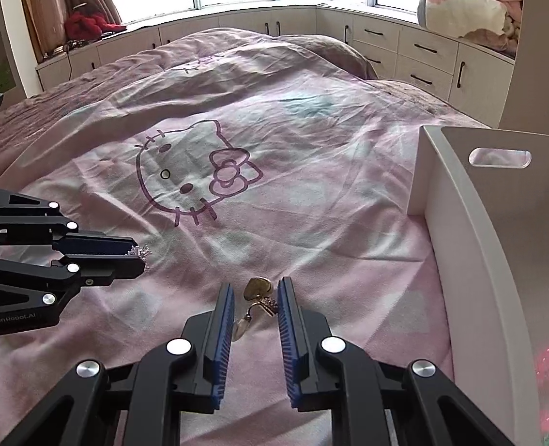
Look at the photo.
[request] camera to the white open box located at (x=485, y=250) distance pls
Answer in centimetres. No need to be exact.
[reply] 13cm
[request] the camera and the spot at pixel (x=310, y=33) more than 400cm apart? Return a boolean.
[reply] false
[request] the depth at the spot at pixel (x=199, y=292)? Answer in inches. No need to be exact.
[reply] 9in
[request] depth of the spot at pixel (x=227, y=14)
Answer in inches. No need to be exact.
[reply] 55in
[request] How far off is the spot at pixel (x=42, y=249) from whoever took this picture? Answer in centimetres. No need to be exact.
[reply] 24cm
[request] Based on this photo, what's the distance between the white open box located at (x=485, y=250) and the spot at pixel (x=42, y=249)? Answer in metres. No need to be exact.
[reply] 0.37m
